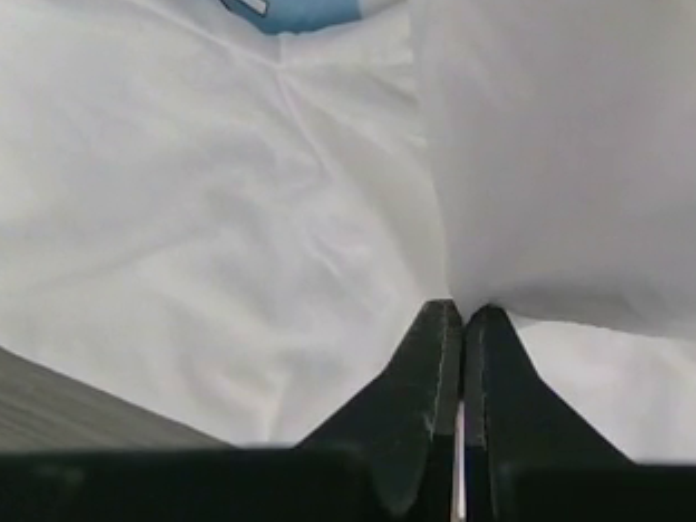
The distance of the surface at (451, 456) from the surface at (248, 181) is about 112 mm.
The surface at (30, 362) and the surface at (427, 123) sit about 133 mm from each other.
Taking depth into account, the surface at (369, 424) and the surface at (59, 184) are 130 mm apart.
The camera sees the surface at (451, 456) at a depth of 85 mm.
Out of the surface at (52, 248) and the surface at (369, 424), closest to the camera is the surface at (369, 424).
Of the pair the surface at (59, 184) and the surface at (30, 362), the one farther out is the surface at (30, 362).
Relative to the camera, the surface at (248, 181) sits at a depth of 187 mm.
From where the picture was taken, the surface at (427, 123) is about 152 mm away.
